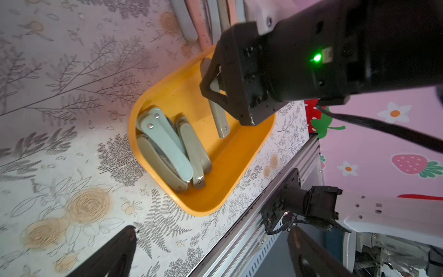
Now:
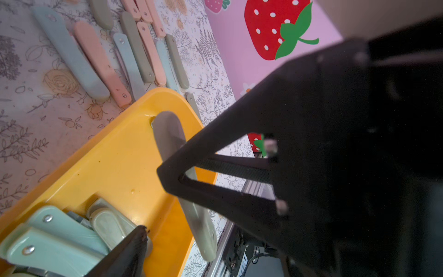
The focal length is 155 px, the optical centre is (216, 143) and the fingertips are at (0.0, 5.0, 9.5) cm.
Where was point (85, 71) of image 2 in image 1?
[184, 16]
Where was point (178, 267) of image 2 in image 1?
[228, 189]
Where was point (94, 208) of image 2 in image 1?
[180, 120]
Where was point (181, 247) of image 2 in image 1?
[231, 177]
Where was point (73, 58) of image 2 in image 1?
[178, 4]
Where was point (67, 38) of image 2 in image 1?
out of view
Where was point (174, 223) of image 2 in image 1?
[229, 157]
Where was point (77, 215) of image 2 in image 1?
[170, 122]
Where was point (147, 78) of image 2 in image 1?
[224, 29]
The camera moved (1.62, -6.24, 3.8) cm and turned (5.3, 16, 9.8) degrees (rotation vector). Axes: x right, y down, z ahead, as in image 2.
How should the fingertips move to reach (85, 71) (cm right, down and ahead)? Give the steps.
In image 1: (184, 16)
Lens distortion: small, but non-square pixels can throw off triangulation
Estimated depth: about 18.4 cm
Right of the camera: about -15.5 cm
Down from the camera: about -8.0 cm
From the fingertips = (right, down, depth) - fingertips = (-15.5, -8.0, 18.4) - (0.0, 5.0, 9.5) = (-15.5, -13.0, 8.9) cm
Between the fingers? no
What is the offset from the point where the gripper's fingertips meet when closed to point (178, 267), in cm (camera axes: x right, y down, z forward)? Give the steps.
In image 1: (228, 189)
Lens distortion: small
With the camera's turn undone = (228, 189) rotated by (-5.3, -16, -9.8) degrees = (194, 207)
Parallax in y = 207 - 267 = -60 px
Pixels from centre = 207 - 143 = 64 px
Depth = (focal length * move down - pixels from centre * move ahead) / parallax = (155 * (-6.24) - 64 * 3.8) / (-60) = (-967.2 - 243.2) / (-60) = -1210.4 / (-60) = 20.2 cm
Right of the camera: about -4.8 cm
Down from the camera: about 15.1 cm
From the fingertips = (right, down, depth) - fingertips = (-4.8, 15.1, 20.2) - (0.0, 5.0, 9.5) = (-4.8, 10.1, 10.7) cm
Between the fingers? no
